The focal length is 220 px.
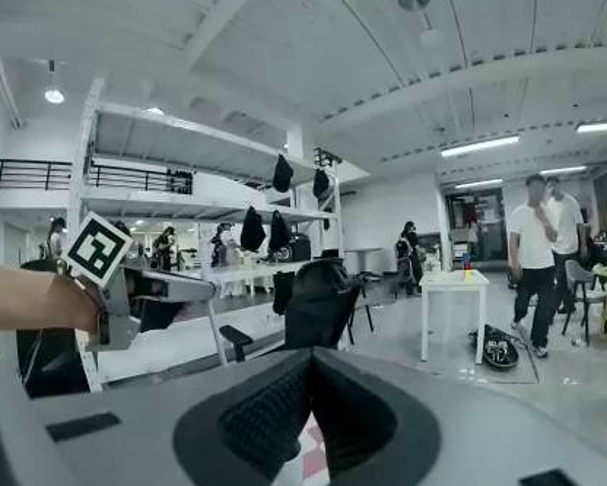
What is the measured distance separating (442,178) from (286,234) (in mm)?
4461

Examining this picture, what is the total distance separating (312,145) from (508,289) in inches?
165.68

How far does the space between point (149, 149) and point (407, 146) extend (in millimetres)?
3848

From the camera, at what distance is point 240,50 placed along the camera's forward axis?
1.525 m

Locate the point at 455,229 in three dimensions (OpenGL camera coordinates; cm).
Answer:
(333.4, 28.8, -420.6)

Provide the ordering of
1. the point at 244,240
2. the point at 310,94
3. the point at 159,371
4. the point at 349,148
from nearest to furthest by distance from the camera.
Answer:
the point at 159,371, the point at 244,240, the point at 310,94, the point at 349,148

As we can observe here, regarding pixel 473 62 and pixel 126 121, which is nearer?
pixel 126 121

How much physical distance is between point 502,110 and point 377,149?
7.009 ft

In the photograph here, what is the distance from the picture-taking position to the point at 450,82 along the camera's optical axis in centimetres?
170.5

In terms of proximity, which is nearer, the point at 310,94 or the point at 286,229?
the point at 286,229

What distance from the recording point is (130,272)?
0.727 feet

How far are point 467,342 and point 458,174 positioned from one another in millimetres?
3890

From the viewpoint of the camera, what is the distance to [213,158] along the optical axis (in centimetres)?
149.8

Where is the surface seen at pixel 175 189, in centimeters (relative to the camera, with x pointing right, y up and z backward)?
(-443.5, 186.0, -698.3)

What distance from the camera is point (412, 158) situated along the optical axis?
12.552 ft

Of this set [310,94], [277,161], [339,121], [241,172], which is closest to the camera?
[277,161]

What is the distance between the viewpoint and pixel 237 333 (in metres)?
1.065

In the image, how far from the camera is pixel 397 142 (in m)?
3.393

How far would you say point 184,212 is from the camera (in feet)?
4.446

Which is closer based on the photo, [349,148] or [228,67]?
[228,67]

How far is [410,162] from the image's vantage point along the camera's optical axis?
155.50 inches

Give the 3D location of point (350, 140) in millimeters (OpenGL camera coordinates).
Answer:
(766, 1679, -3364)

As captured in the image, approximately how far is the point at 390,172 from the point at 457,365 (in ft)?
12.627
